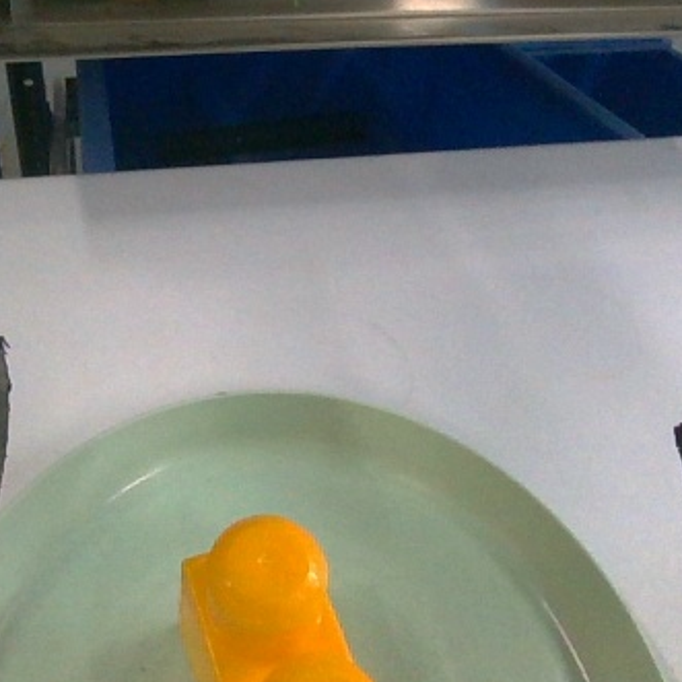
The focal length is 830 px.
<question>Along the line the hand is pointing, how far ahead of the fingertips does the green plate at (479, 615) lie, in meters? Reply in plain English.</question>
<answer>Ignoring sideways offset, the green plate at (479, 615) is ahead of the fingertips along the gripper's axis by 0.069 m.</answer>
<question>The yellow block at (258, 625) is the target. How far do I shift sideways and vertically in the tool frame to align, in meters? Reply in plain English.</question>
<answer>To line the gripper up with the yellow block at (258, 625) in its own frame, it should move 0.009 m to the left and 0.085 m down.</answer>
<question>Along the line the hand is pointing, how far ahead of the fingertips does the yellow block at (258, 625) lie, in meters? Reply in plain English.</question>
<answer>Ignoring sideways offset, the yellow block at (258, 625) is ahead of the fingertips along the gripper's axis by 0.032 m.</answer>
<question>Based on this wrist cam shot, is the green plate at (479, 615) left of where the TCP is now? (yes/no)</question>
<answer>No</answer>
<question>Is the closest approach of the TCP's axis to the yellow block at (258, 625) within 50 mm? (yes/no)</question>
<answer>No</answer>
